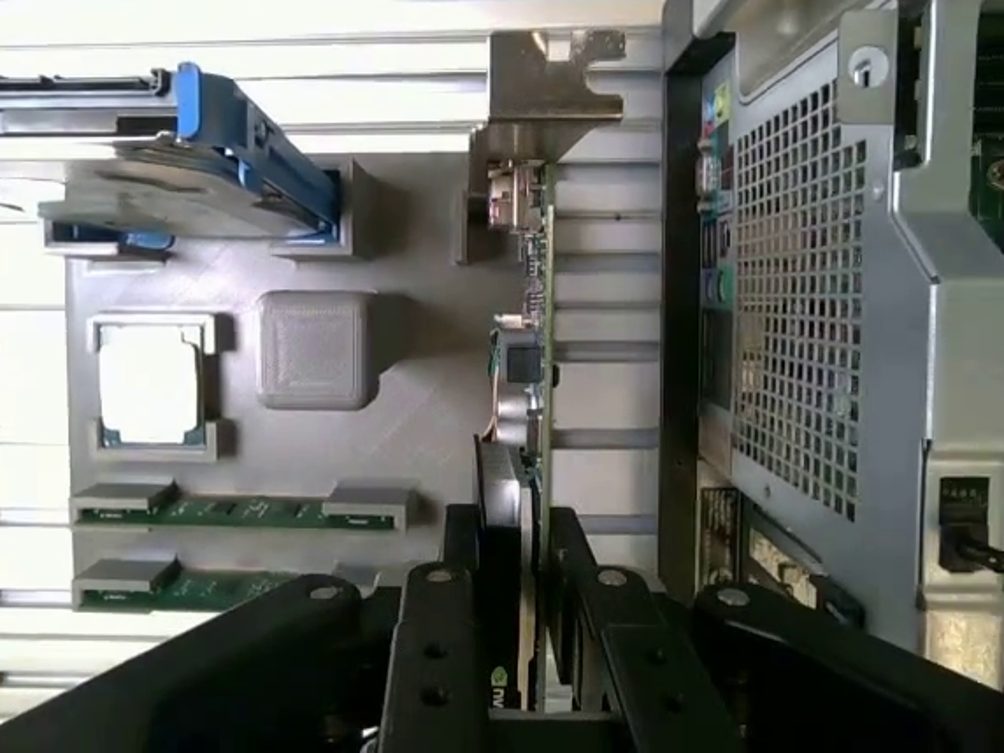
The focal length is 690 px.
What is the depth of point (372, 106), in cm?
31.1
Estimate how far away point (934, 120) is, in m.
0.148
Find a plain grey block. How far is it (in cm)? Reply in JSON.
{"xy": [315, 358], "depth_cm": 16.6}
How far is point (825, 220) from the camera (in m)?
0.182
